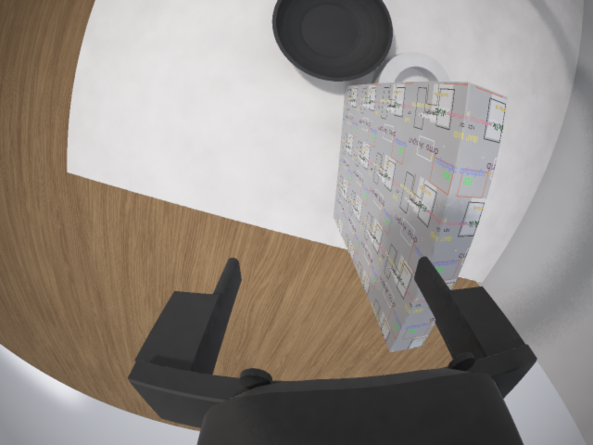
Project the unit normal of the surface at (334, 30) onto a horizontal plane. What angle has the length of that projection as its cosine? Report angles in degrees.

90

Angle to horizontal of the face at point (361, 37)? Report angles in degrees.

27

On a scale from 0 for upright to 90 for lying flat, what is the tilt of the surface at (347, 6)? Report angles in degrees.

63

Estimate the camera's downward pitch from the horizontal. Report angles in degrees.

62

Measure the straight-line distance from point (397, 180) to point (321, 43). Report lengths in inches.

8.1

